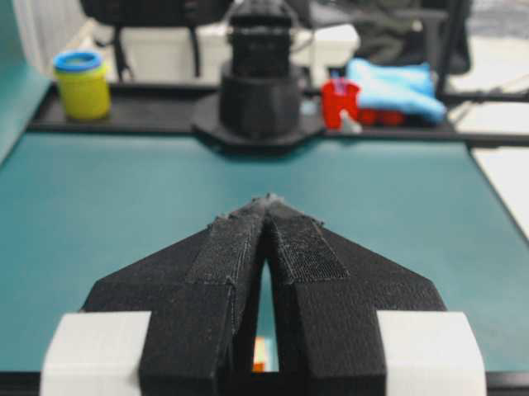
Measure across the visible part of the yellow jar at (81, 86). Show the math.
True size ≈ 11.2 cm
Edge pixels: (77, 49), (86, 120)
Apparent size = sqrt((86 - 77)^2 + (120 - 49)^2) = 72 px
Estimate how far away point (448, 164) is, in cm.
73.1
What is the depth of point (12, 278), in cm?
49.8
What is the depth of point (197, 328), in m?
0.062
